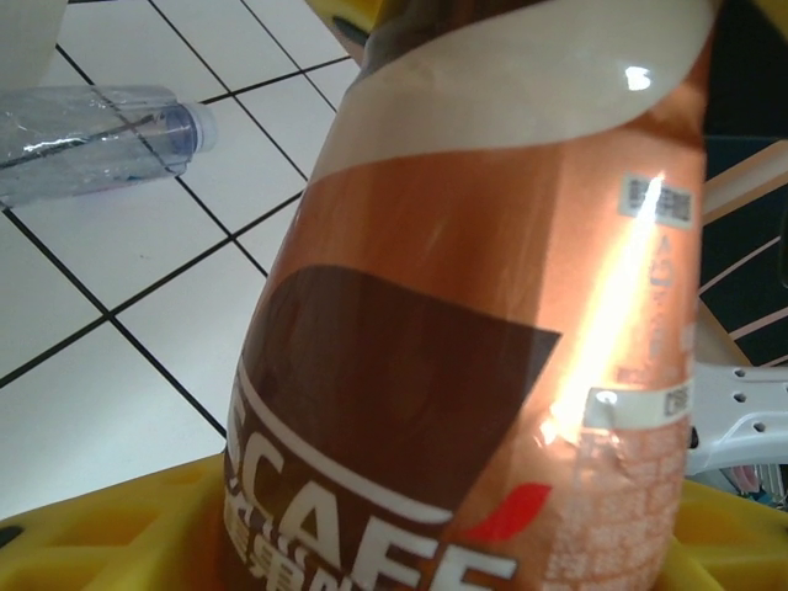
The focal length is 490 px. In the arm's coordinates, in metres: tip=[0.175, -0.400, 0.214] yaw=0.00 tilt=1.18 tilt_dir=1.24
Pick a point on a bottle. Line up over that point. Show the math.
Bottle: pixel (78, 140)
Spot straight below the gripper: (398, 475)
Gap right in the image: about -0.098 m
Gap up in the image: about 0.225 m
Image right, in the arm's axes = (cos(yaw), sin(yaw)) = (cos(0.00), sin(0.00)) = (1.000, 0.000)
Image up, in the arm's axes = (-sin(yaw), cos(yaw)) = (0.000, 1.000)
Move = gap right * image right + gap up * image up = -0.098 * (1.000, 0.000) + 0.225 * (0.000, 1.000) = (-0.098, 0.225) m
New position = tip + move = (0.175, -0.400) + (-0.098, 0.225) = (0.077, -0.175) m
Length of the move = sqrt((-0.098)^2 + 0.225^2) = 0.245 m
Lined up before moving (within 0.02 m)? 0.245 >= 0.02, so no
